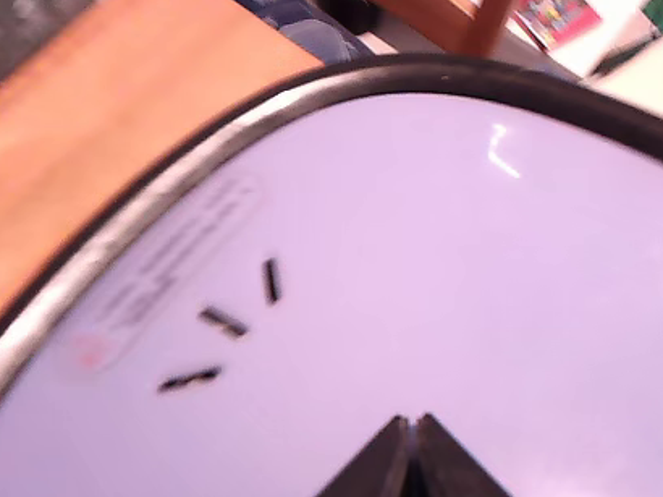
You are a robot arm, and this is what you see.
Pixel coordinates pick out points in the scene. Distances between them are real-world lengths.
[request] How far is the spot at pixel column 170, row 84 to the spot at pixel column 68, row 183?
[reply] It's about 86 mm.
[request] Is the spot at pixel column 479, row 44 or the spot at pixel column 170, row 84 the nearer one?
[reply] I'd say the spot at pixel column 170, row 84.
[request] Work out how far the spot at pixel column 217, row 46 is from the camera's viewpoint.
[reply] Roughly 463 mm.
[request] The spot at pixel column 46, row 191 is how far from the camera?
[reply] Roughly 403 mm.
[request] What depth would a depth sensor at the camera report for the spot at pixel column 68, row 183?
[reply] Close to 407 mm.
[request] Report the depth value at the spot at pixel column 545, row 31.
[reply] 1038 mm or so.
[request] Depth to the spot at pixel column 139, row 36, please.
[reply] Close to 458 mm.
